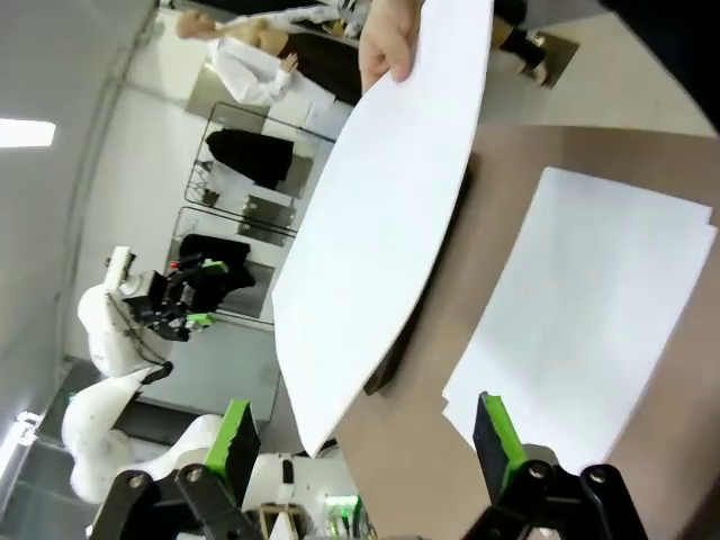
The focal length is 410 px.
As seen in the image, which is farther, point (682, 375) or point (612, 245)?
point (612, 245)

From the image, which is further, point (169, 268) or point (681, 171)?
point (169, 268)

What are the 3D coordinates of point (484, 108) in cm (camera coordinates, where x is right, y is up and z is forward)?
(71.2, 101.6, 214.5)

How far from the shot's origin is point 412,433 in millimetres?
521

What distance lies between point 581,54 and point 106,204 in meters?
4.461

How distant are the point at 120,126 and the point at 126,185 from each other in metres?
0.649

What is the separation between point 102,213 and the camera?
12.461ft

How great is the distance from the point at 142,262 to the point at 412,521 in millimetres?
4487

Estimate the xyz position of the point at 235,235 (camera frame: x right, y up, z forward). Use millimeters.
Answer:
(-1386, 518, 4293)

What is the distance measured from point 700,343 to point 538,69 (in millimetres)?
1899

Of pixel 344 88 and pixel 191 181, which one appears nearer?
pixel 344 88

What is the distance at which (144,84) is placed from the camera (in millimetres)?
3505

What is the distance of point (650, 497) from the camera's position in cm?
21.4

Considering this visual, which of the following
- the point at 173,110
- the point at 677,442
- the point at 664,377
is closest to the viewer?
the point at 677,442

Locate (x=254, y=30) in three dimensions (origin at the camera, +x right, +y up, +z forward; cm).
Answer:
(-55.3, 129.9, 176.2)

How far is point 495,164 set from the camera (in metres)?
0.502

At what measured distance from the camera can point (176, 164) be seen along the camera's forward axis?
3.900 metres

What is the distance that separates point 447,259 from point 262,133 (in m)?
3.956

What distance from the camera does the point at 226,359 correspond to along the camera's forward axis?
4.762 meters

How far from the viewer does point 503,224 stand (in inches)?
18.24

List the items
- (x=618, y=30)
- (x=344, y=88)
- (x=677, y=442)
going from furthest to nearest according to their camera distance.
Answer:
(x=344, y=88) > (x=618, y=30) > (x=677, y=442)

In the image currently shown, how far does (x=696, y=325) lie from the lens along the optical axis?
223 mm

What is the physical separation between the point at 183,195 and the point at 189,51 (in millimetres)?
1582
